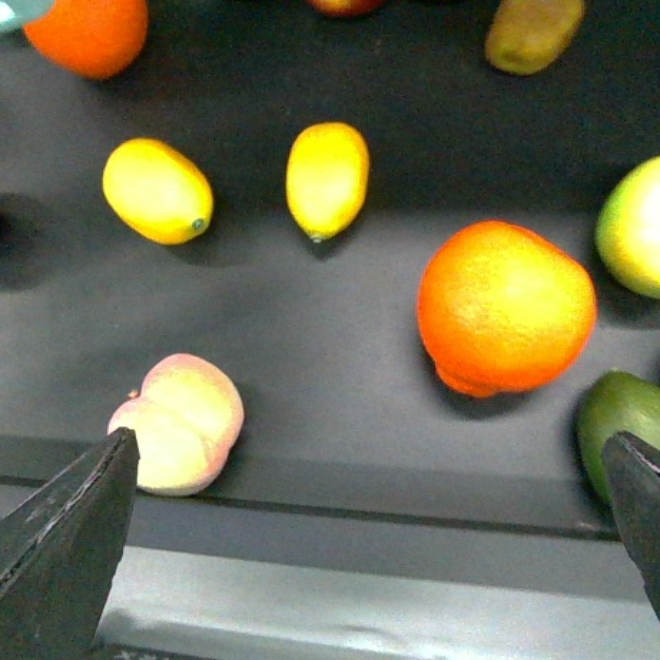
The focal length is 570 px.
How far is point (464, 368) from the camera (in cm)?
30.5
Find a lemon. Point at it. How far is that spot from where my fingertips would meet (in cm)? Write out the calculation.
Where the fingertips would meet: pixel (364, 451), depth ≈ 10.0 cm
Lemon: pixel (158, 192), depth ≈ 36.9 cm
Forward = object depth - fingertip depth = 36.9 - 10.0 = 26.9 cm
Right of the fingertips ≈ -11.2 cm
Down from the fingertips ≈ -10.7 cm
Total distance = sqrt(forward^2 + right^2 + down^2) = sqrt(26.9^2 + (-11.2)^2 + (-10.7)^2) = 31.0 cm
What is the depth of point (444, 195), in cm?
39.5
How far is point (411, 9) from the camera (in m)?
0.441
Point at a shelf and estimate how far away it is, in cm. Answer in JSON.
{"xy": [291, 345], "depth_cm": 38.2}
